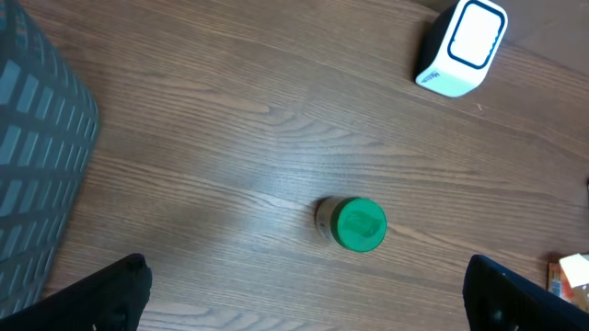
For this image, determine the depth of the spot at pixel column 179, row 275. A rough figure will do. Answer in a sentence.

The spot at pixel column 179, row 275 sits about 38 centimetres away.

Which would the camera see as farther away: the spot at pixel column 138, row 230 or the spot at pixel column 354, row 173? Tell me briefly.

Probably the spot at pixel column 354, row 173.

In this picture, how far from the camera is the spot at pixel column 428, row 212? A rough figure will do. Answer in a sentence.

I'd say 48 centimetres.

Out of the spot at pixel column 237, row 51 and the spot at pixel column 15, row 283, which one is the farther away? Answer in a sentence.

That's the spot at pixel column 237, row 51.

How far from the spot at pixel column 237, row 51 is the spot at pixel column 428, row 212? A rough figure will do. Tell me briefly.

Estimated: 38 centimetres.

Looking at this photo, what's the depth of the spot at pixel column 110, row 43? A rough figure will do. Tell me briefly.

Depth: 39 centimetres.

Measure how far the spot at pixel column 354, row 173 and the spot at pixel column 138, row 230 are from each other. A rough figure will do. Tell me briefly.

Close to 31 centimetres.

